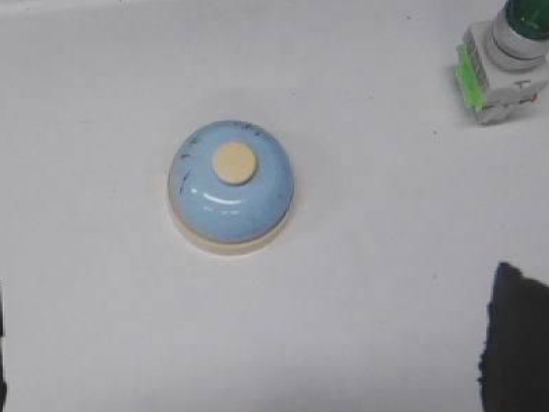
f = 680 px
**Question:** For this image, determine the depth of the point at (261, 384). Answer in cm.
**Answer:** 31.3

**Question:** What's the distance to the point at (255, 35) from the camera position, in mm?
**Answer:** 372

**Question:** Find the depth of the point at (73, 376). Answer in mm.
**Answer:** 308

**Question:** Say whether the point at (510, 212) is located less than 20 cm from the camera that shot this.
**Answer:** no

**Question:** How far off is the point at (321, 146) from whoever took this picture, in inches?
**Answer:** 13.9

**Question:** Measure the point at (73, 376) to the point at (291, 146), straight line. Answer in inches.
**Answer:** 6.0

